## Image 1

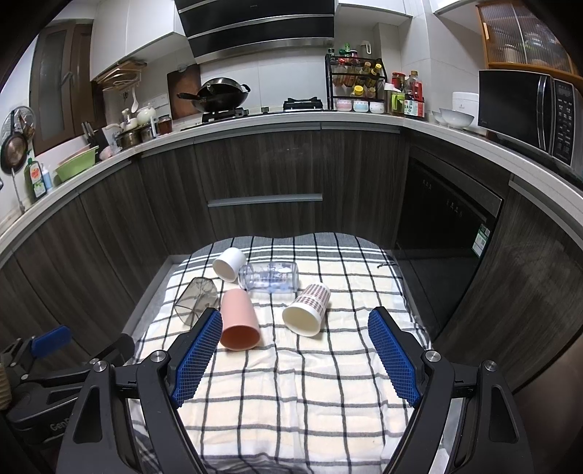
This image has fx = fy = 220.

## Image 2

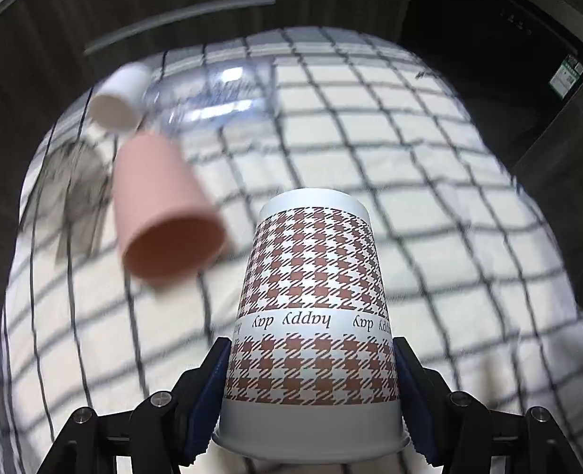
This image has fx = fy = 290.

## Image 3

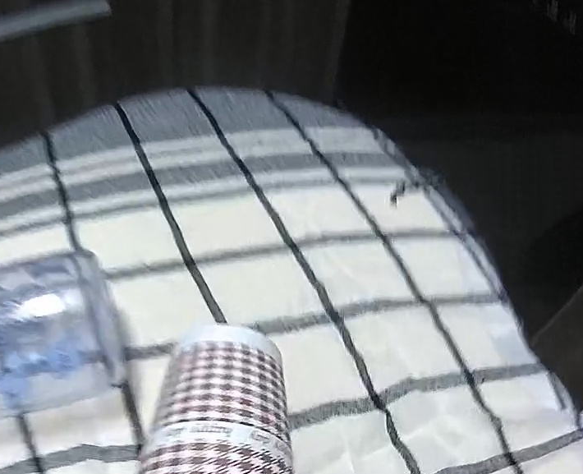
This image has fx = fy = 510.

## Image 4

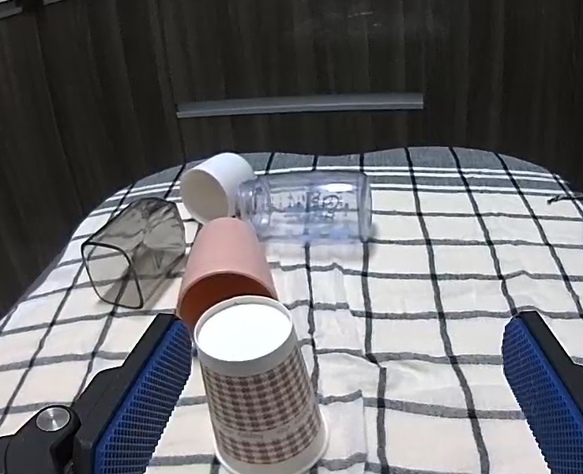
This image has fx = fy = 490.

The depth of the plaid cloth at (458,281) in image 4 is 40 centimetres.
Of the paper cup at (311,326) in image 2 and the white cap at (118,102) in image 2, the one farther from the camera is the white cap.
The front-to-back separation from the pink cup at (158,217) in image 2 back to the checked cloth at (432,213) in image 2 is 8 centimetres.
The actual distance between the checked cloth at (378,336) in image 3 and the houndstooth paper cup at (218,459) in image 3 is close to 14 centimetres.
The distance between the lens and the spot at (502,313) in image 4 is 35 centimetres.
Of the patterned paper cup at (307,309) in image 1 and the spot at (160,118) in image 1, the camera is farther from the spot at (160,118) in image 1.
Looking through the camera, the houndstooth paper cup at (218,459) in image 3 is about 15 centimetres away.
